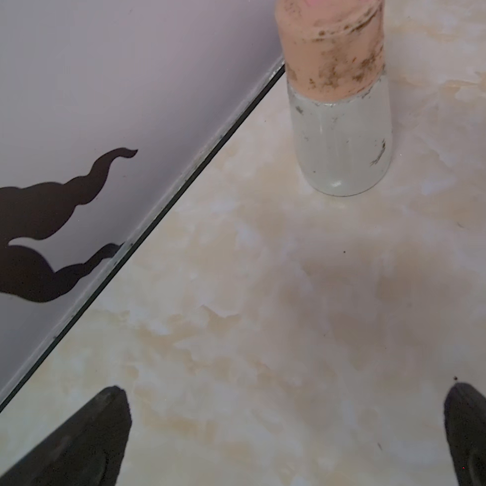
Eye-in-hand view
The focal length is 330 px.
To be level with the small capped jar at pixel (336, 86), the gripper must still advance 10.7cm.
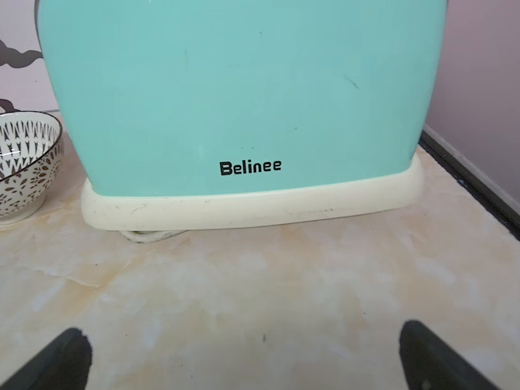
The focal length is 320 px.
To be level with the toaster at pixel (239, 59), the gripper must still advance 12.5cm.
